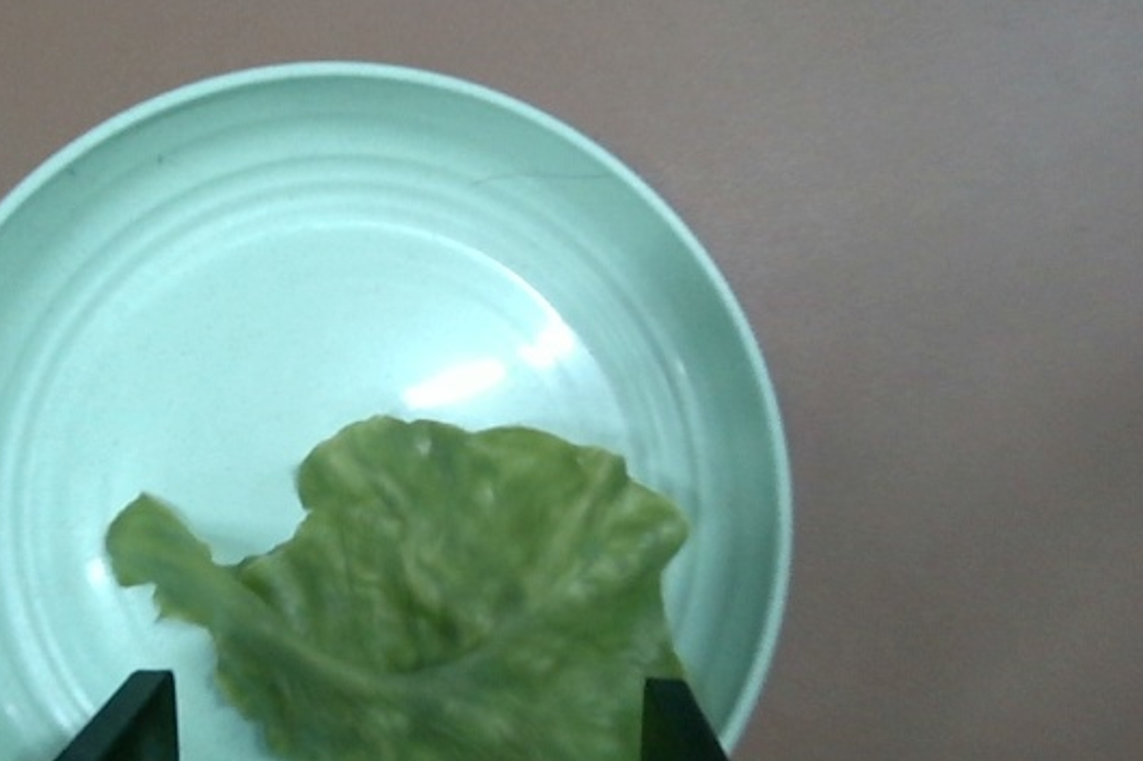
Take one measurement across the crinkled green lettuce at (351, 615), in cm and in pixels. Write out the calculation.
Actual span ≈ 13.5 cm
Edge pixels: (115, 576), (681, 670)
Span in the image = √((681 − 115)² + (670 − 576)²) = 574 px
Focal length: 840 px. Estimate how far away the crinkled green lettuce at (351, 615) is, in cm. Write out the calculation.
Distance from the camera = focal length × actual span / span in the image = 840 × 13.5 / 574 = 19.8 cm
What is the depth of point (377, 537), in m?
0.194
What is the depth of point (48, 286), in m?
0.187
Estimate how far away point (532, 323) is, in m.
0.221
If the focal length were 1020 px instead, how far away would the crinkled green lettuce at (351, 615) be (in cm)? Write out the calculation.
Distance from the camera = focal length × actual span / span in the image = 1020 × 13.5 / 574 = 24.0 cm
